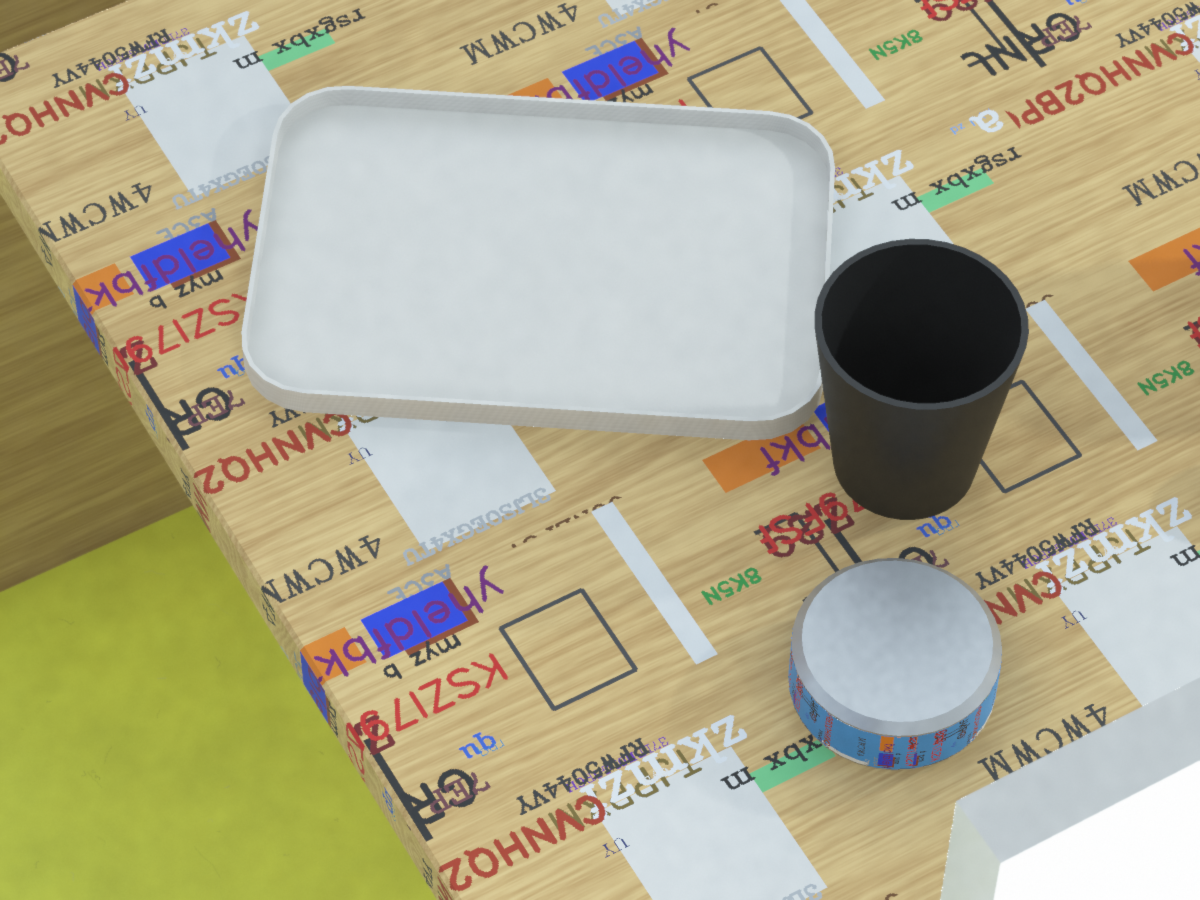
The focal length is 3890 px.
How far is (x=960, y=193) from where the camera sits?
5.722 ft

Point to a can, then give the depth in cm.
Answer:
(894, 663), 155.9 cm

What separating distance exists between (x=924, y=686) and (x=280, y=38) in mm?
465

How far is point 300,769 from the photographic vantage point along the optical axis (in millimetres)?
2451

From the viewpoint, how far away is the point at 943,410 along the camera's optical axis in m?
1.556

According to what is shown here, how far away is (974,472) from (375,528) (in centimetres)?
25.3

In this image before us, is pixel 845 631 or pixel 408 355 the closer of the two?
pixel 845 631

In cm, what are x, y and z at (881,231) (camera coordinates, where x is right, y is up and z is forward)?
(12.5, 9.7, 173.1)

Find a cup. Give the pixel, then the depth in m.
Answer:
(915, 353), 1.649 m

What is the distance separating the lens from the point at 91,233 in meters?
1.728

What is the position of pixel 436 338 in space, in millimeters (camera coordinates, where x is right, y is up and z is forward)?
(-71, 49, 1691)

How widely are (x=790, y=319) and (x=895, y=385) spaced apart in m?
0.063

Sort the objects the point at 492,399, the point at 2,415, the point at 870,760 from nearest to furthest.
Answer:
the point at 870,760
the point at 492,399
the point at 2,415

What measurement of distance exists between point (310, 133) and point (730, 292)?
20.9 centimetres

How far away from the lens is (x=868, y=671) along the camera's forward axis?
1.556m

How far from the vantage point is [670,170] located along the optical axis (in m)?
1.747

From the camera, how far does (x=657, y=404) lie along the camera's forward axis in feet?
5.484

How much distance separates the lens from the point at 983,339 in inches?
63.82

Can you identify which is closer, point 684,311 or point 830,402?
point 830,402
